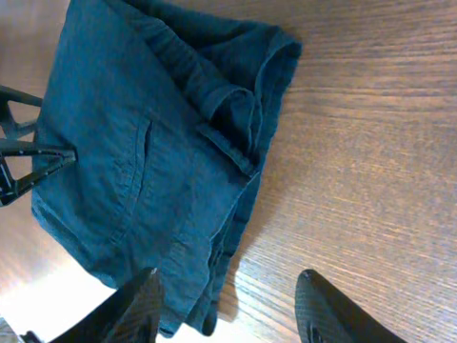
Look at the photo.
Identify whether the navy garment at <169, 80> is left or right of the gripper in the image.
Left, I think.
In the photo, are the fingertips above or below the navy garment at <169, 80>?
In the photo, the fingertips are below the navy garment at <169, 80>.
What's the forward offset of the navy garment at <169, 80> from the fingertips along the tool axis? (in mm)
185 mm ahead.
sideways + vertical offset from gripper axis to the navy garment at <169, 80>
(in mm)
It's 48 mm left and 34 mm up in the gripper's frame.
